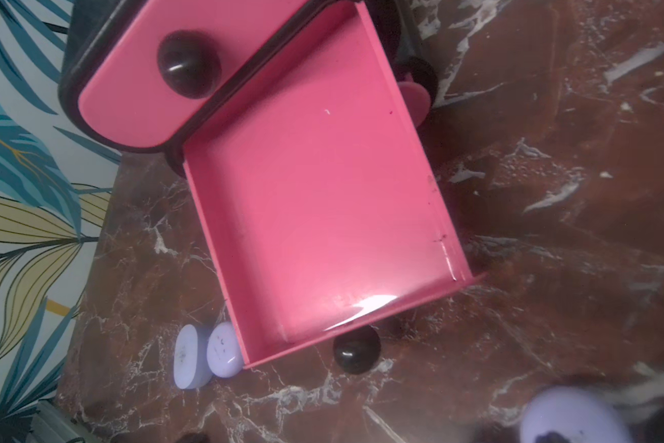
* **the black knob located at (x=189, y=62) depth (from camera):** 17.4cm
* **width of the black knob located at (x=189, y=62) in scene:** 2.9cm
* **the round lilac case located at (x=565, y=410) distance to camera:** 17.1cm
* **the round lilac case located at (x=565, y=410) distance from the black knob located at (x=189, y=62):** 25.0cm
